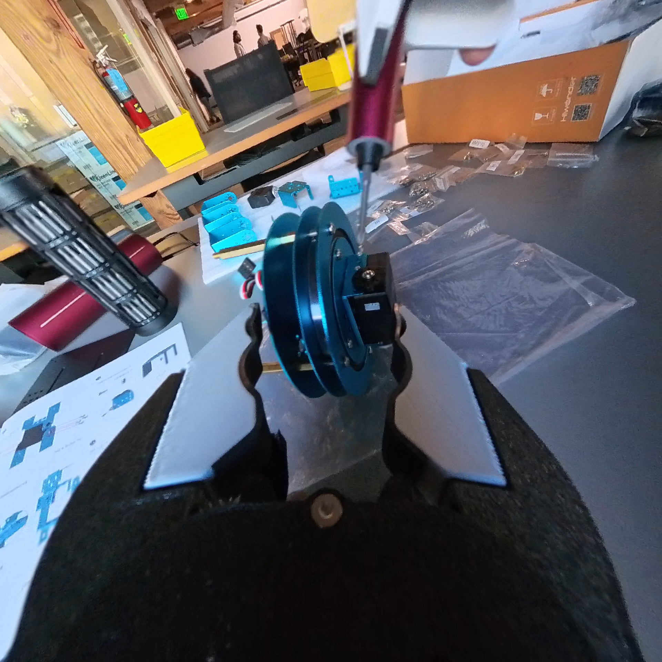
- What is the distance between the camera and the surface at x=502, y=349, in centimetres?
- about 19.1 cm
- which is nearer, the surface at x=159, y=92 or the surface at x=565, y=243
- the surface at x=565, y=243
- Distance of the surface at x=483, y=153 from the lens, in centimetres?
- about 38.8 cm
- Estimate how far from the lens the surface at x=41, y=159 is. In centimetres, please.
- about 300.7 cm
